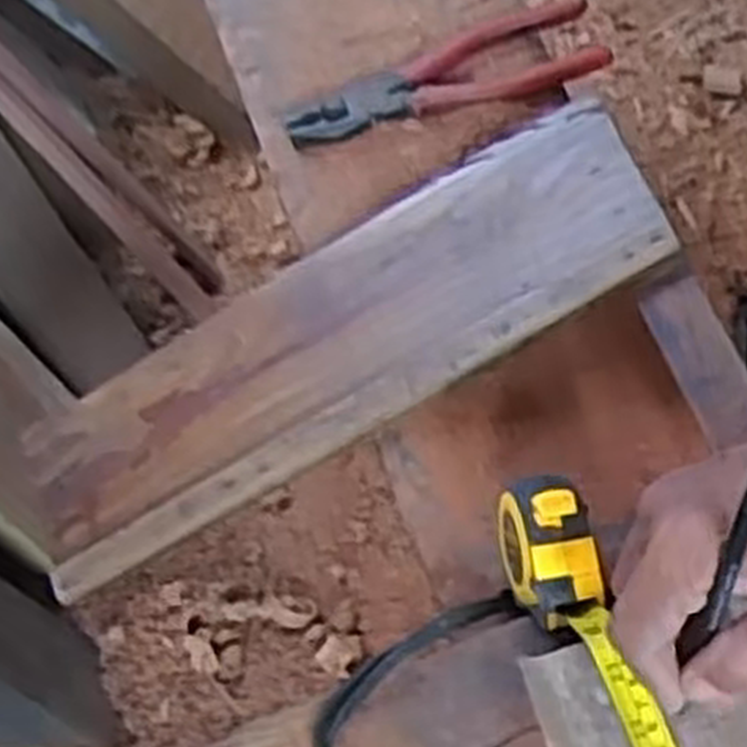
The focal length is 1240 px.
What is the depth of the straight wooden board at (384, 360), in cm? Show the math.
Endpoints: (49, 522), (639, 170)
True span ≈ 38.2 cm
Span in the image = √((639 − 49)² + (522 − 170)²) = 687 px
Depth = focal length × true span / span in the image = 1240 × 38.2 / 687 = 68.9 cm
